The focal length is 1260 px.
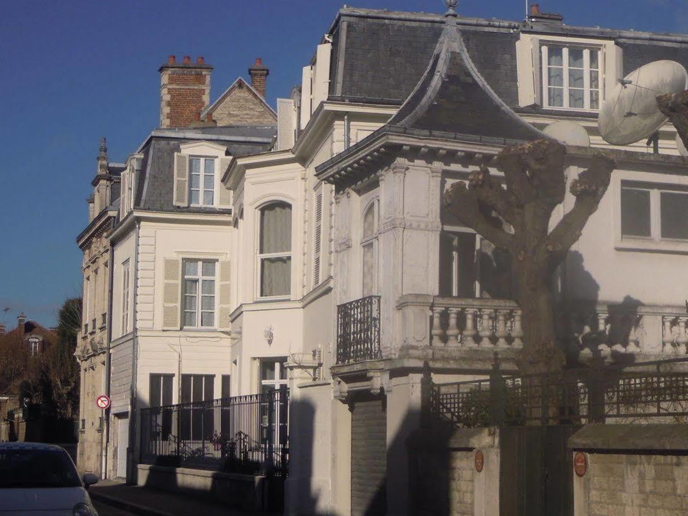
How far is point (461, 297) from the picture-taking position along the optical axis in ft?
66.1

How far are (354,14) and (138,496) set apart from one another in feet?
44.7

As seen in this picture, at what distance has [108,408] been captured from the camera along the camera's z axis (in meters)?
44.8

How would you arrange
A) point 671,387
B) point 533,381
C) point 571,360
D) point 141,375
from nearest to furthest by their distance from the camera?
1. point 671,387
2. point 533,381
3. point 571,360
4. point 141,375

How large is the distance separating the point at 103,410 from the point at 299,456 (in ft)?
80.1

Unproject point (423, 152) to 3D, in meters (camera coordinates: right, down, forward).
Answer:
(1.27, -1.68, 19.99)

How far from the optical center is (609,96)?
76.0ft

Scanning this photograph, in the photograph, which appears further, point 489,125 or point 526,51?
point 526,51

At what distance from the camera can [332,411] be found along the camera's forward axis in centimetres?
2244

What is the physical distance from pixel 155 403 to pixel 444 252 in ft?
75.8

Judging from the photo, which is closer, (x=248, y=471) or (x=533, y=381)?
(x=533, y=381)

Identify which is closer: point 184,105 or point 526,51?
point 526,51

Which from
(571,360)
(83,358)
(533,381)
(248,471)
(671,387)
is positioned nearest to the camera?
(671,387)

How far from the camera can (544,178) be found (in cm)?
1712

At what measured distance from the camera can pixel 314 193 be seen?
28018mm

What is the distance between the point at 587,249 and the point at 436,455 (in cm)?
502

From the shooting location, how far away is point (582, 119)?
27540 millimetres

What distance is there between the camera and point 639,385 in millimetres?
13685

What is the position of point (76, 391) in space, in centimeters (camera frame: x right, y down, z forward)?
(-1417, 713, 6759)

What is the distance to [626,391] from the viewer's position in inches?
548

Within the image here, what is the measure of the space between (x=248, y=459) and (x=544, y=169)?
1305cm

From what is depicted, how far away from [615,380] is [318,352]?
32.9ft

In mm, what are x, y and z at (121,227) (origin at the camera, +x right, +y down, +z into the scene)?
(-7716, -1061, 44427)
